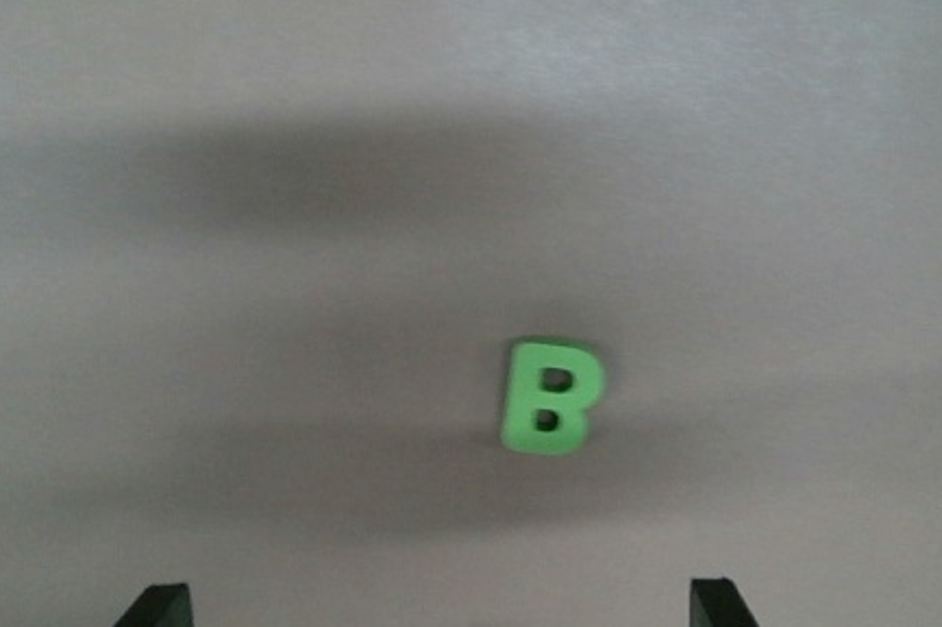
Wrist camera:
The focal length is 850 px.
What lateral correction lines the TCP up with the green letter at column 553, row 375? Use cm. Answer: right: 2.7 cm
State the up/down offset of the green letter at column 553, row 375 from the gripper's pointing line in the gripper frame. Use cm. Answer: up: 2.7 cm
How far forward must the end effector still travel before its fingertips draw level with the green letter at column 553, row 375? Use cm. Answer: approximately 7.2 cm
